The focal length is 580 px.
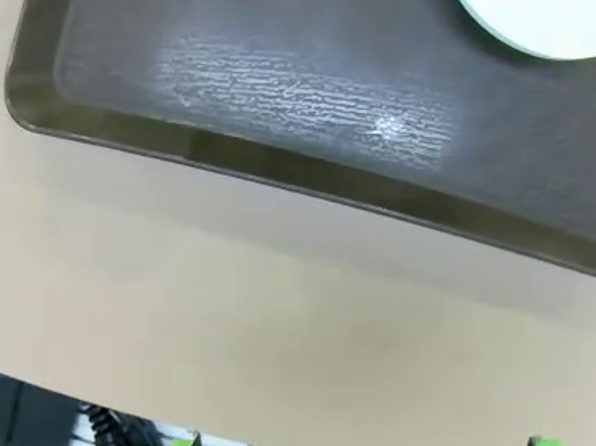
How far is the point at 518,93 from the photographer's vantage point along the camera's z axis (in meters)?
0.30

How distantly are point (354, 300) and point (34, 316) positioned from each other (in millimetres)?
200

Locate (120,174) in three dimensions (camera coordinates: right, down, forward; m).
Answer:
(-0.102, -0.029, 0.323)

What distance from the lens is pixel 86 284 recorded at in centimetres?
33.2

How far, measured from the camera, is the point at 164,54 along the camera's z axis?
1.017 ft

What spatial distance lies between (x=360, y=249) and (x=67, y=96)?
19.1 centimetres

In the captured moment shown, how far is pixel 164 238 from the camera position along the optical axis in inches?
12.86

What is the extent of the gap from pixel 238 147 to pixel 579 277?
8.38 inches

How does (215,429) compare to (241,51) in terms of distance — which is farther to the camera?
(215,429)

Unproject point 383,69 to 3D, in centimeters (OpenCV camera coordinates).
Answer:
(4.5, -8.4, 30.6)

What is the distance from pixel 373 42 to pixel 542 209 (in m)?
0.13

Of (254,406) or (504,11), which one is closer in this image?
(504,11)

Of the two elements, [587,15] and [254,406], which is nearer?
[587,15]

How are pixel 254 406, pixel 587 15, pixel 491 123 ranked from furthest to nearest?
pixel 254 406
pixel 491 123
pixel 587 15

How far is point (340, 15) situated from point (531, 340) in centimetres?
22.0

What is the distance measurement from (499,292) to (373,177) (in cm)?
10.0

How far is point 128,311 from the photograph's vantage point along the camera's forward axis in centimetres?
33.3

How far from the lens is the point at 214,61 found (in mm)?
309

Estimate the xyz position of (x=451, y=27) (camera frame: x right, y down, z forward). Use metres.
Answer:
(0.082, -0.110, 0.302)

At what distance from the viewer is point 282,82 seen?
1.015 ft

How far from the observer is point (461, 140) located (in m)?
0.31

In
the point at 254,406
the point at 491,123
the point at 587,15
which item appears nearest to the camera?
the point at 587,15

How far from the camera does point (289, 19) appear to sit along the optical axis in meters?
0.30
